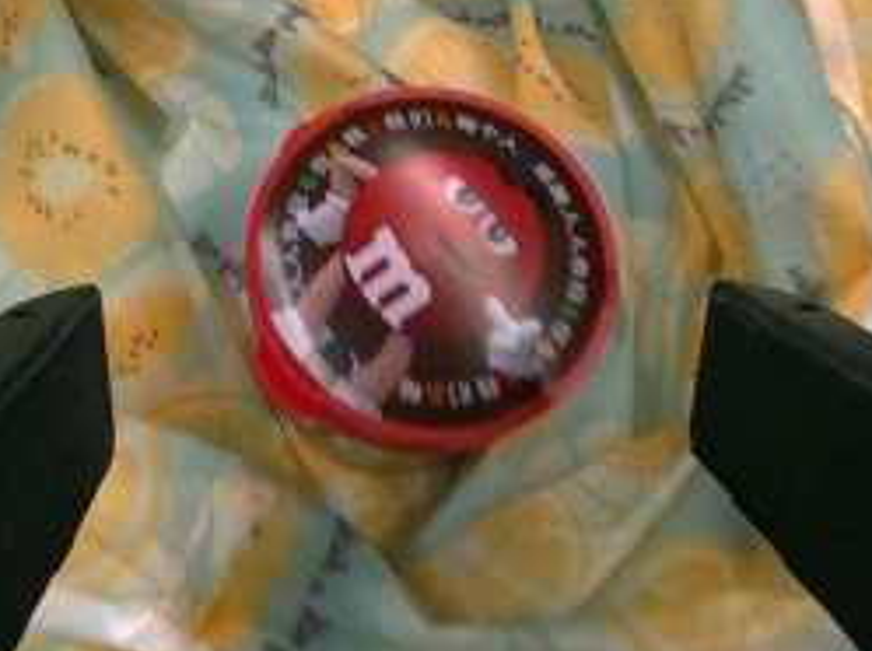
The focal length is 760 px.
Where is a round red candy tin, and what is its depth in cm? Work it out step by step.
Location: (436, 260)
Edge pixels: (246, 269), (614, 269)
Size in pixels = 614 − 246 = 368 px
Real size ≈ 6.3 cm
Depth = focal length × real size / size in pixels = 760 × 6.3 / 368 = 13.0 cm
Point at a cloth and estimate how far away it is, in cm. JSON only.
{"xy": [68, 22], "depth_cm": 16.9}
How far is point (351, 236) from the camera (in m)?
0.13
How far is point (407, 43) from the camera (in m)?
0.21
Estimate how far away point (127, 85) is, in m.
0.21
